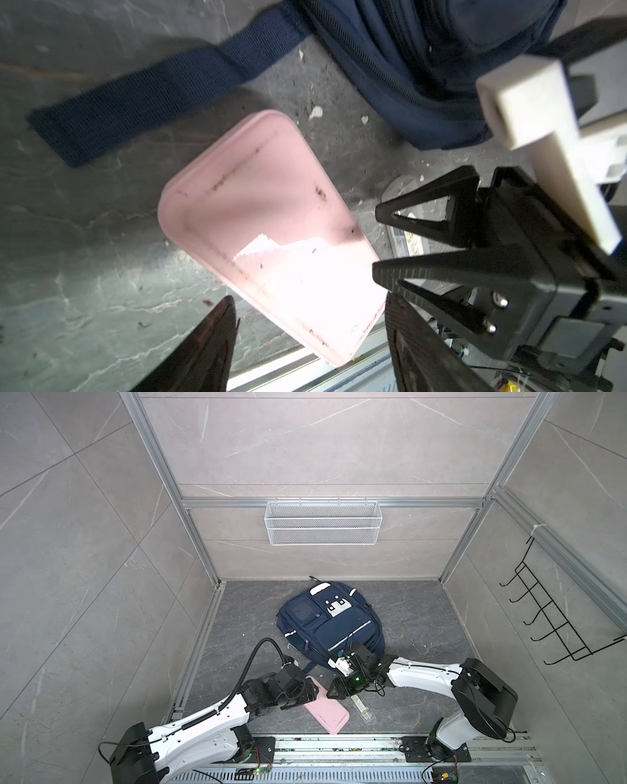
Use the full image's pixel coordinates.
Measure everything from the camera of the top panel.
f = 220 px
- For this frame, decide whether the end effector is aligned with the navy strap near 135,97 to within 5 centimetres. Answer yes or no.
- No
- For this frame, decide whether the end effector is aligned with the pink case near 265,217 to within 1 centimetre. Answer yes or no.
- No
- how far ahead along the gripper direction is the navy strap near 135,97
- Something like 5.9 centimetres.
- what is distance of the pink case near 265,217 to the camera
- 13.1 centimetres.
